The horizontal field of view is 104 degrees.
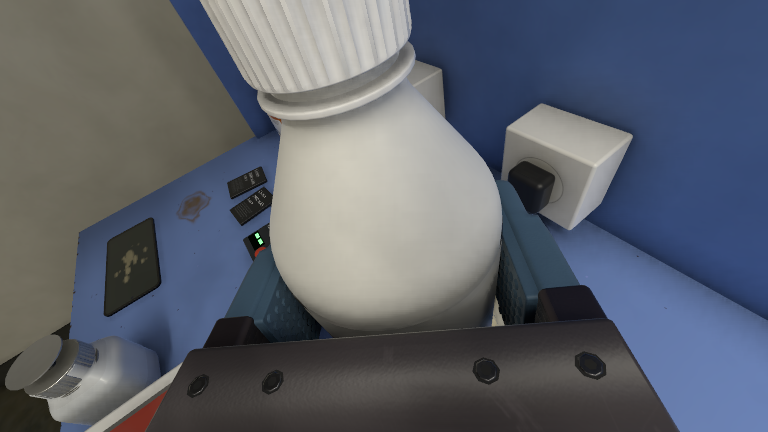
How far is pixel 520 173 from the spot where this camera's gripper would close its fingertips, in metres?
0.184

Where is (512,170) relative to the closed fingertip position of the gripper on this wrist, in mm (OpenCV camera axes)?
(110, -48, 142)

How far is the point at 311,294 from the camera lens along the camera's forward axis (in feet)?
0.244

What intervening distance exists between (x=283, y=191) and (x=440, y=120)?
41 millimetres

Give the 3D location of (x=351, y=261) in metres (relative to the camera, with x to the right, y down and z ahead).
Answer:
(-0.007, 0.010, 0.066)

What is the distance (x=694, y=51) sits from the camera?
7.37 inches

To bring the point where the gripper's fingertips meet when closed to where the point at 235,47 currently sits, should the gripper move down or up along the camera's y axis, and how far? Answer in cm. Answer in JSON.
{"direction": "up", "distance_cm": 3.3}

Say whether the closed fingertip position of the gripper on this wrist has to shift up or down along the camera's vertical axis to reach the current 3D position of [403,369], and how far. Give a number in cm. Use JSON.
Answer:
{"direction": "down", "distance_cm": 2.4}

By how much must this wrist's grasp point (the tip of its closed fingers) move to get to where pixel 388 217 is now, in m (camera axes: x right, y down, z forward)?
(-0.005, -0.006, -0.068)

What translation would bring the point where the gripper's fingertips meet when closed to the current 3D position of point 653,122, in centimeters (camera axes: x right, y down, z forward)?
(19.6, -7.7, 9.6)

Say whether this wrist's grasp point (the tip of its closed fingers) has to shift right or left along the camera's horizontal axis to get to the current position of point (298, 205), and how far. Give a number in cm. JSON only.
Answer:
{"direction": "left", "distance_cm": 2.5}

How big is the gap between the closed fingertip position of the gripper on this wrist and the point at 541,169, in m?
0.195

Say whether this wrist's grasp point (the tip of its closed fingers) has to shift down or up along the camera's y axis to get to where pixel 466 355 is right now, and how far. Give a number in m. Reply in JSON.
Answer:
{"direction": "down", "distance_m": 0.021}

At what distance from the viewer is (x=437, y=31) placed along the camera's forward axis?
351 mm

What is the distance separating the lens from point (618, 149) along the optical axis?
0.773 ft

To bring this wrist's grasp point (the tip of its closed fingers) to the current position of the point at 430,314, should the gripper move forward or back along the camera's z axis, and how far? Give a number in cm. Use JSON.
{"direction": "back", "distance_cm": 5.7}

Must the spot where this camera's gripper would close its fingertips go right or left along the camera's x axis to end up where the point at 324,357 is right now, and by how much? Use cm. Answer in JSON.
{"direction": "left", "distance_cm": 1.9}

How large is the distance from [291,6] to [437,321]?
2.81 inches

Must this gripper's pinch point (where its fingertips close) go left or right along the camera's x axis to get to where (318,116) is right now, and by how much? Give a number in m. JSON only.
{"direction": "left", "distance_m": 0.018}

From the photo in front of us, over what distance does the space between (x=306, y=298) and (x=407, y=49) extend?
62 mm
